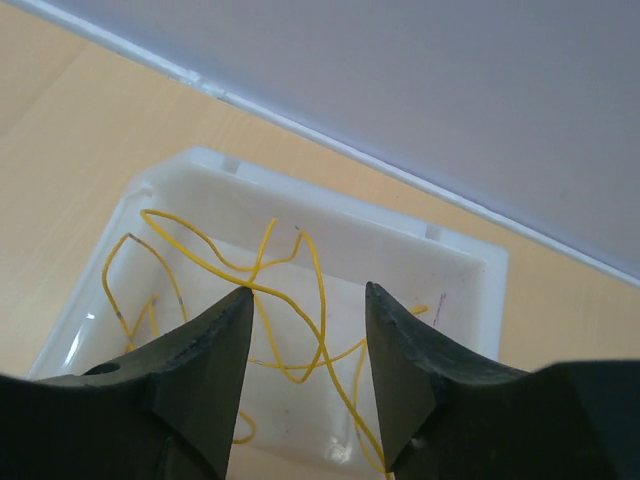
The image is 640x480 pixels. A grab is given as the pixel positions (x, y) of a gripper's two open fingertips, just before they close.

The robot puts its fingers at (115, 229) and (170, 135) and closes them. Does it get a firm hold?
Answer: No

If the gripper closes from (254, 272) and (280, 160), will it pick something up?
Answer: Yes

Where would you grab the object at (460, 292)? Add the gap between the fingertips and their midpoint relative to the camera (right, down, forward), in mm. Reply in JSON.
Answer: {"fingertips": [[282, 276], [312, 174]], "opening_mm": 56, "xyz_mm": [-11, -10, 190]}

